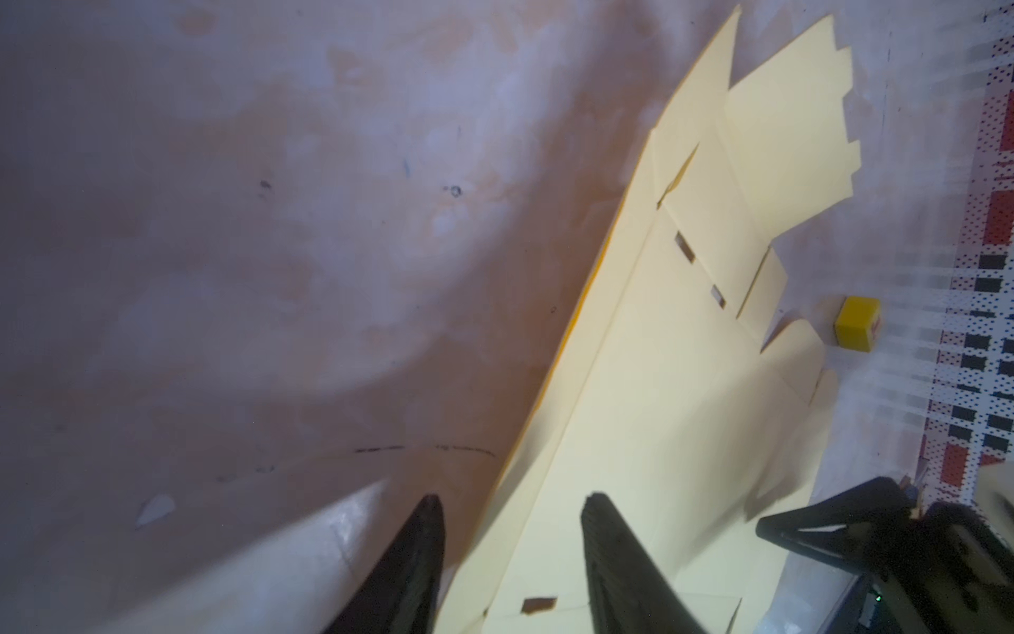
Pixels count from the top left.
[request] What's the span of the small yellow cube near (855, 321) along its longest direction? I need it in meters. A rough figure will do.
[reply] 0.04 m
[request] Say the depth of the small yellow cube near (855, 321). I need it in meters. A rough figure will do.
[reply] 0.27 m
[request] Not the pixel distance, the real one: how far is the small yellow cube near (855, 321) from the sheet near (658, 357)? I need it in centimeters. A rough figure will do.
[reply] 23 cm
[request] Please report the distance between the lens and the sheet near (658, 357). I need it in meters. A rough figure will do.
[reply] 0.14 m
